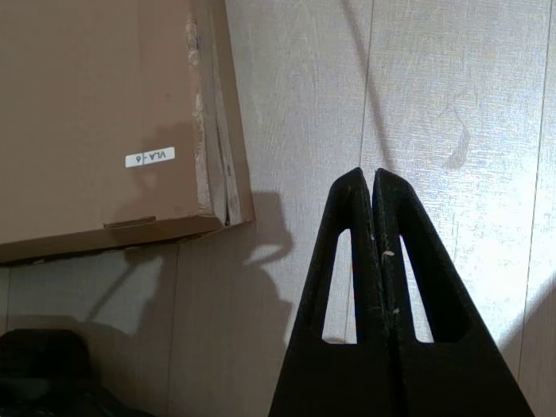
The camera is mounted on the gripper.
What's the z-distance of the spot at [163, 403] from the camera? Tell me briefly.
Somewhere near 66.0 centimetres.

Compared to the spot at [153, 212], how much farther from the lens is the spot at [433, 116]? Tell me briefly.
Just about 17.0 centimetres.

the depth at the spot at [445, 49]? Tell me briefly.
Its depth is about 60.1 centimetres.

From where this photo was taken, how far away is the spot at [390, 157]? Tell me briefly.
Maybe 61.7 centimetres.

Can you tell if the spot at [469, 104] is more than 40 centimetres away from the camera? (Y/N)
Y

